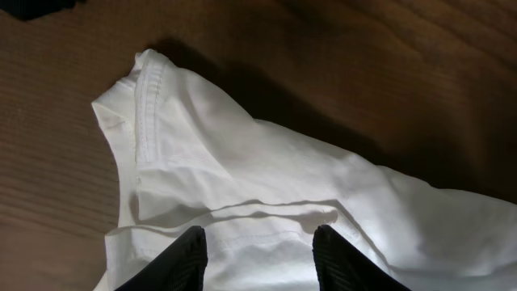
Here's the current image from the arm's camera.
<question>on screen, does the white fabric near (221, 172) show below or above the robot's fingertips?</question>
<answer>Above</answer>
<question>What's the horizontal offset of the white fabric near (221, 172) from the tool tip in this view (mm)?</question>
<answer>left 23</answer>
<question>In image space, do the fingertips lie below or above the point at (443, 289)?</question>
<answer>Above</answer>
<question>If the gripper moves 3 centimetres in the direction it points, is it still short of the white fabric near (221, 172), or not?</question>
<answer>Yes</answer>
